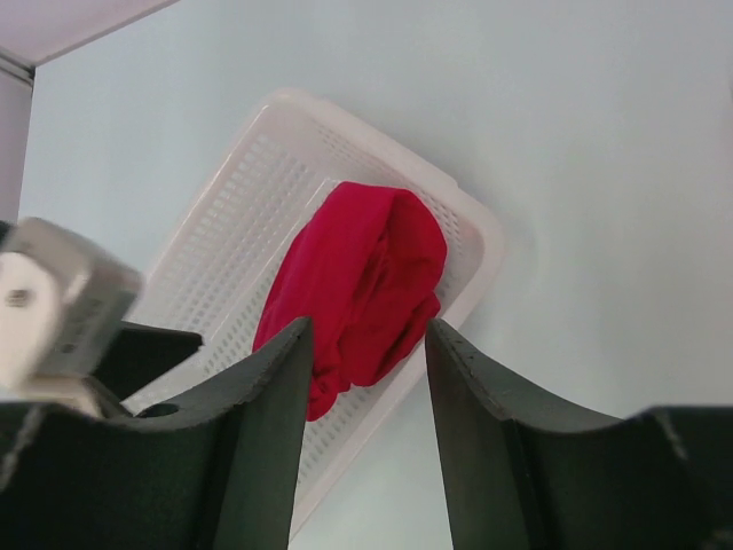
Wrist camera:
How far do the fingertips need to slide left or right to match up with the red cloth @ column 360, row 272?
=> left 0.8 cm
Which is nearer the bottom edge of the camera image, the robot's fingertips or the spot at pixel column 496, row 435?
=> the spot at pixel column 496, row 435
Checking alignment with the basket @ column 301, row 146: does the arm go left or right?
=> left
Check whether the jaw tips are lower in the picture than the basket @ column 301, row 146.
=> yes
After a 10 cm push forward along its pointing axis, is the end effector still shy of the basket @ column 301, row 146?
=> yes
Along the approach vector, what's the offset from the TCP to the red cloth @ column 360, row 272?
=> 14.4 cm
